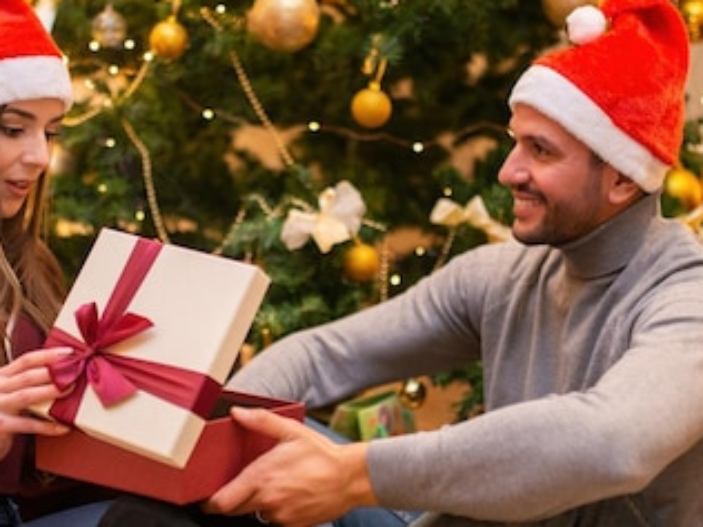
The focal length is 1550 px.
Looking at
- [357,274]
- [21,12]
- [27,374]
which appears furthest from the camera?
[357,274]

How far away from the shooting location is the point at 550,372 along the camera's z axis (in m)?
1.91

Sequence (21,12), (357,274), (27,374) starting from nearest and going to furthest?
(27,374), (21,12), (357,274)

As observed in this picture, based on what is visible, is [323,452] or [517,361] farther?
[517,361]

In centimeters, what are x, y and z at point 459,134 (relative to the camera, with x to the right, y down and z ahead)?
(23, -27, 325)

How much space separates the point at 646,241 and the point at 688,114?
6.94 feet

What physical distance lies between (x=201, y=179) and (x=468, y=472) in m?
1.80

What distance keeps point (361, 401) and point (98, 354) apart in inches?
45.7

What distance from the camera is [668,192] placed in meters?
2.98

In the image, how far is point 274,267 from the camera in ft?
9.38

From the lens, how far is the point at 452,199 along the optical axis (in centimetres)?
301

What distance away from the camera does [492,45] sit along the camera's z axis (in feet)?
9.68

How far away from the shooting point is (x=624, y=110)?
183 cm

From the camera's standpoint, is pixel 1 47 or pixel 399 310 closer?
pixel 1 47

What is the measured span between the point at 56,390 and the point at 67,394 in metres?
0.01

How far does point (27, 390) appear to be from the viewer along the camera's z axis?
1.51 metres

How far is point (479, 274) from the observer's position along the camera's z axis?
2.04 meters

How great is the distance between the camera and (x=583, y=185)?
1.84 metres

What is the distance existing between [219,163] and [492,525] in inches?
69.9

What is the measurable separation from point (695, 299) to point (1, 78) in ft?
2.64

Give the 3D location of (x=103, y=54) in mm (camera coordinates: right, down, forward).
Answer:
(-505, -425, 3140)

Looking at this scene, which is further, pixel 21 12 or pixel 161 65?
pixel 161 65

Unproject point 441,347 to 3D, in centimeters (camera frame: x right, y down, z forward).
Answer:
(12, 11, 208)
